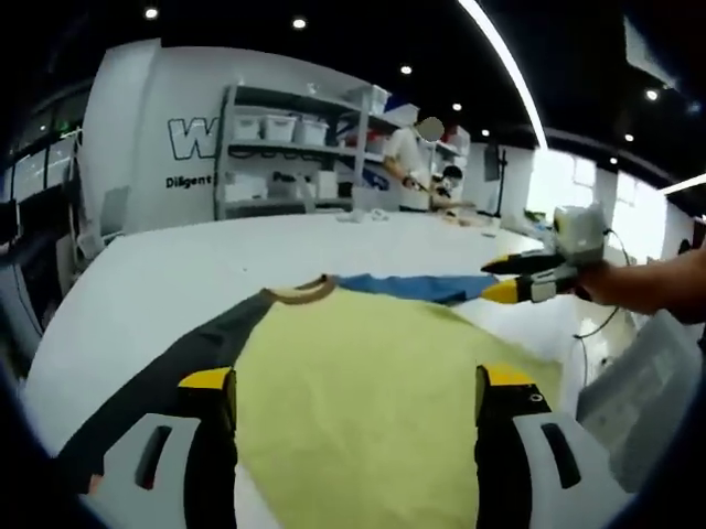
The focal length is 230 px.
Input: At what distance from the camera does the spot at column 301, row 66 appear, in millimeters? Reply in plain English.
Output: The spot at column 301, row 66 sits 2125 millimeters from the camera.
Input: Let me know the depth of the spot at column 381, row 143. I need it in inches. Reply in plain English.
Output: In camera coordinates, the spot at column 381, row 143 has a depth of 113.0 inches.
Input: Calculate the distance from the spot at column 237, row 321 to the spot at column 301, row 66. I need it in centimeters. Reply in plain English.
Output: A string stretched from the spot at column 237, row 321 to the spot at column 301, row 66 would measure 322.2 centimeters.
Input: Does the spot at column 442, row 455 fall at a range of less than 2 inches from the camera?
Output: No.
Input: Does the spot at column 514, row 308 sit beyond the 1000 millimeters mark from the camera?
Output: No.
